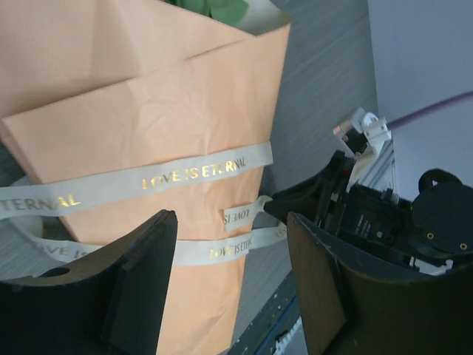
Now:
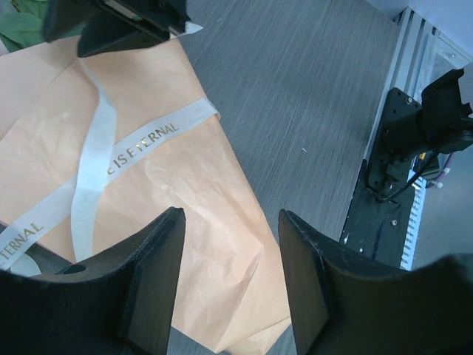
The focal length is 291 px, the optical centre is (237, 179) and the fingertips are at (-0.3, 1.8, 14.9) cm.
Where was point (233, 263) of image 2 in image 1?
[214, 300]
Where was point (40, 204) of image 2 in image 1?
[91, 178]
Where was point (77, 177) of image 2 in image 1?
[144, 170]
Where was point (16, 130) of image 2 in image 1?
[121, 89]
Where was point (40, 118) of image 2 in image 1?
[152, 90]
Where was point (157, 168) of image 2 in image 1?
[213, 196]
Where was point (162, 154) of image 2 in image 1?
[224, 184]
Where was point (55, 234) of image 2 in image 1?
[87, 214]
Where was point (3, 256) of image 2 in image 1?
[2, 205]
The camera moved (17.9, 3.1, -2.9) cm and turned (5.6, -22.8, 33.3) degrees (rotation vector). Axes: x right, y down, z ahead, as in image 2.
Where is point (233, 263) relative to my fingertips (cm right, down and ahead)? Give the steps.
Same point in image 1: (214, 300)
Lens distortion: small
Without the rotation = (214, 300) rotated by (-5.6, 22.8, -33.3) degrees = (421, 303)
Parallax in x = 421 - 233 = 188 px
Pixels from centre = 421 - 237 = 184 px
Depth = (focal length * move right - pixels from centre * move ahead) / parallax = (291 * 17.9 - 184 * (-2.9)) / 188 = (5208.9 - (-533.6)) / 188 = 5742.5 / 188 = 30.5 cm
Right of the camera = (x - centre x) * depth / focal length = (233 - 237) * 30.5 / 291 = -0.4 cm
Down from the camera = (y - centre y) * depth / focal length = (263 - 179) * 30.5 / 291 = 8.8 cm
Offset = (right, down, depth) - fingertips = (-0.4, 8.8, 30.5) - (-0.3, 1.8, 14.9) = (-0.1, 7.0, 15.6) cm
Would closing now pinch that exact spot? no
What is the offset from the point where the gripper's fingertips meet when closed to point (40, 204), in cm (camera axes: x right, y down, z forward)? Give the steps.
Same point in image 1: (91, 178)
Lens distortion: small
Without the rotation = (91, 178) rotated by (-5.6, 22.8, -33.3) degrees = (239, 247)
Parallax in x = 239 - 40 = 199 px
Pixels from centre = 239 - 237 = 2 px
Depth = (focal length * move right - pixels from centre * move ahead) / parallax = (291 * 17.9 - 2 * (-2.9)) / 199 = (5208.9 - (-5.8)) / 199 = 5214.7 / 199 = 26.2 cm
Right of the camera ≈ -18.0 cm
Down from the camera ≈ 2.3 cm
Offset = (right, down, depth) - fingertips = (-18.0, 2.3, 26.2) - (-0.3, 1.8, 14.9) = (-17.7, 0.5, 11.3) cm
Would closing now pinch that exact spot? no
